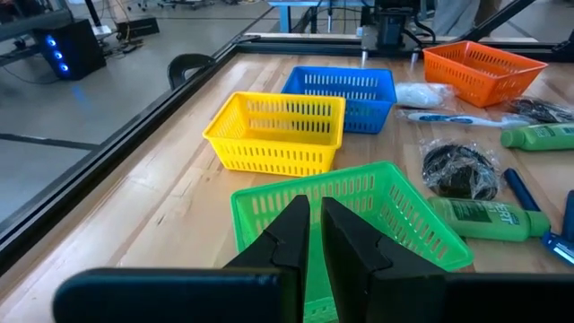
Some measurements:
Please verify whether the lens is less than 20 inches from pixel (44, 250). Write 1 for yes and 0 for no. Answer: 1
Pixel (30, 187) is how far from pixel (44, 250)? Answer: ~71.7 inches
Please estimate how far pixel (307, 41) lies from pixel (131, 245). Answer: ~25.4 inches
Find out if pixel (131, 245) is farther than 22 inches from the camera
Write 1 for yes and 0 for no. Answer: 0
Checking: how far is pixel (491, 92) from my camera right now? Answer: ~17.6 inches
